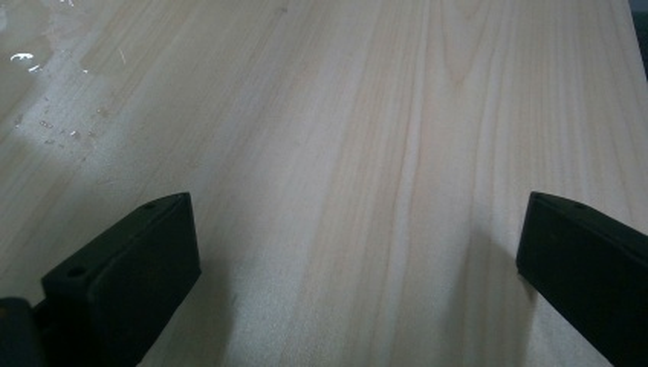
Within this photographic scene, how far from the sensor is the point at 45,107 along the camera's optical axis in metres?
0.122

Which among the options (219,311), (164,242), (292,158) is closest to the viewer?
(164,242)

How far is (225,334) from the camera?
0.290 ft

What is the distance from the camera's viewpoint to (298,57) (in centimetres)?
13.5

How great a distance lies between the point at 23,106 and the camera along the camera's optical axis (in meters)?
0.122

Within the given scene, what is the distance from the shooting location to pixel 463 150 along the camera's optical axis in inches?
4.55

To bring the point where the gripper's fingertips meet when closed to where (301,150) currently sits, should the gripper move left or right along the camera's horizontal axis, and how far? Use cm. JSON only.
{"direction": "left", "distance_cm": 1.7}

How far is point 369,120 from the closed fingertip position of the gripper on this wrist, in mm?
32

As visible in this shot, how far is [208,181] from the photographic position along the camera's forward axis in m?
0.109

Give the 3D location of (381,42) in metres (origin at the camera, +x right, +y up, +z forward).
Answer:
(0.024, 0.060, 0.140)

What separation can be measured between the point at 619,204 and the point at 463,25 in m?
0.092

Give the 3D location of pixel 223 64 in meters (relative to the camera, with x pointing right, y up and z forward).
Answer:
(-0.040, 0.048, 0.133)

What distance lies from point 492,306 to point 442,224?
2.7 cm

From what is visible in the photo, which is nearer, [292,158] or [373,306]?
[373,306]

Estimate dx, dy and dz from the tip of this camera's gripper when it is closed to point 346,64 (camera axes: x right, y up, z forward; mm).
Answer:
(-1, 55, 20)

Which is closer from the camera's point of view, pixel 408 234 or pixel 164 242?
pixel 164 242

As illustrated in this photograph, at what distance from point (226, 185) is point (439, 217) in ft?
0.226

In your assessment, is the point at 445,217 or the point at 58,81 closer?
the point at 445,217

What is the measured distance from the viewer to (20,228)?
10.1 centimetres

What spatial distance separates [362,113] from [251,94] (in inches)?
1.69

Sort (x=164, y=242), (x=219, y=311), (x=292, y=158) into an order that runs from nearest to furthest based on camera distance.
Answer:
(x=164, y=242), (x=219, y=311), (x=292, y=158)

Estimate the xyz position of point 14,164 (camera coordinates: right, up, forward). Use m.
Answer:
(-0.104, 0.007, 0.111)

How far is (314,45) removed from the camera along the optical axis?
0.454 ft

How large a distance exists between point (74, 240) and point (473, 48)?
161mm

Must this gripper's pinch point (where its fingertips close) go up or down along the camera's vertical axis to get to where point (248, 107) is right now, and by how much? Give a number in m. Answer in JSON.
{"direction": "up", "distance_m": 0.036}

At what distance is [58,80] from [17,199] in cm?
5.1

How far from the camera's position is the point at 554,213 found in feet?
0.224
